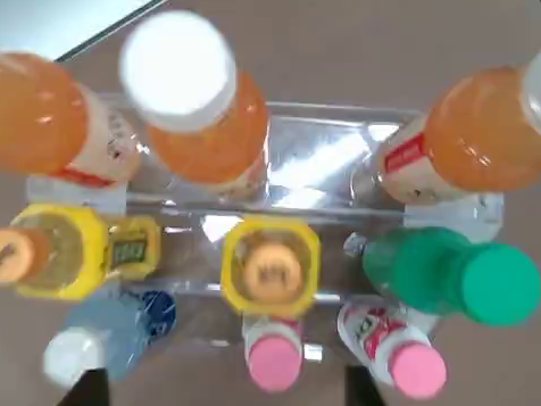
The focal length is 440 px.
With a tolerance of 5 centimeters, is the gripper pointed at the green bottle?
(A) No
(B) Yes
A
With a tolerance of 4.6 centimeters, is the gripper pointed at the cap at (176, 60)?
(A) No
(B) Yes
A
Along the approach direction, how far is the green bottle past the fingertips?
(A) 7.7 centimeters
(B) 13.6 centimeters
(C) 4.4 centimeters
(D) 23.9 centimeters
B
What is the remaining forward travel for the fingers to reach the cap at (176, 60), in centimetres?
0.7 centimeters
